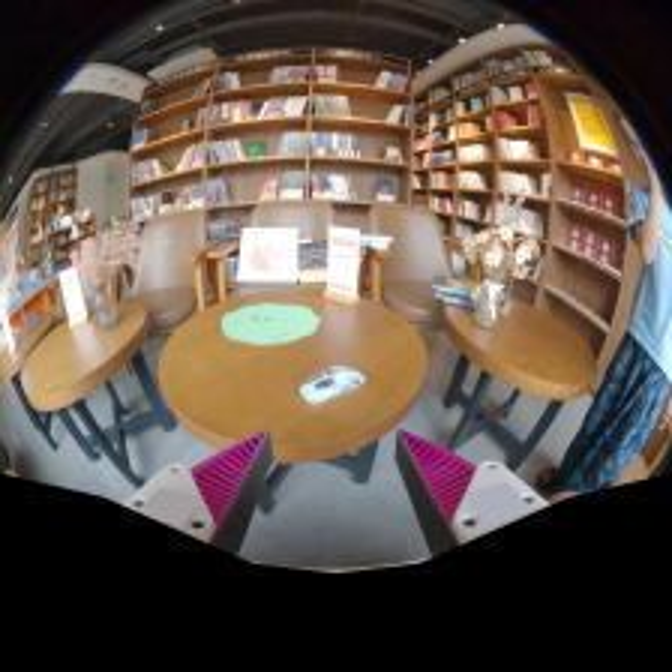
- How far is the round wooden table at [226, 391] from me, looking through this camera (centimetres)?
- 42 cm.
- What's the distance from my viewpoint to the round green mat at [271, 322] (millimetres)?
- 642 mm.
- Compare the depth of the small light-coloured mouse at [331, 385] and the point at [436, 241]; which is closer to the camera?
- The small light-coloured mouse at [331, 385].
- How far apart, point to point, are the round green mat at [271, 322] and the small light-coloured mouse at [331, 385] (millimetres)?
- 285 mm.
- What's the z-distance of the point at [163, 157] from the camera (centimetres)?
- 167 cm.
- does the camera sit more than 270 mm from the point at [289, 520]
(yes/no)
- Yes.
